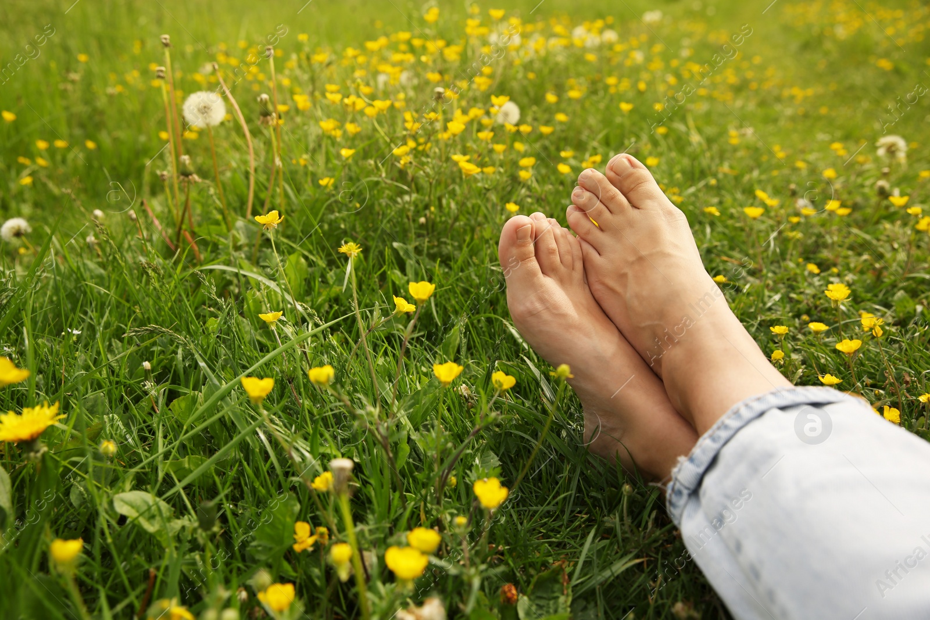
How much distance separates the camera from the green leaf near 144,509, in metres? Number only.
0.50
Planning a pinch grasp on the green leaf near 144,509: how wide is it, in metres? Number only.
0.02
